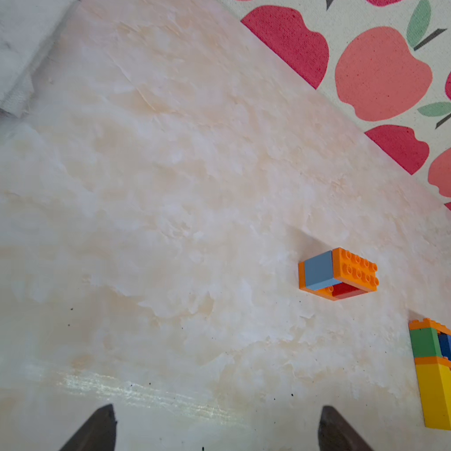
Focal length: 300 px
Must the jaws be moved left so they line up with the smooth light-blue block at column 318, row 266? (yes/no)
no
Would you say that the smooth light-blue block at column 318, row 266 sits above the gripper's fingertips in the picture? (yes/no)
yes
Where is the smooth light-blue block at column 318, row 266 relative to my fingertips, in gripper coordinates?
11.6 cm right, then 7.9 cm down, then 23.1 cm forward
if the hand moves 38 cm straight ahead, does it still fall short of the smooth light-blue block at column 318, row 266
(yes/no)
no
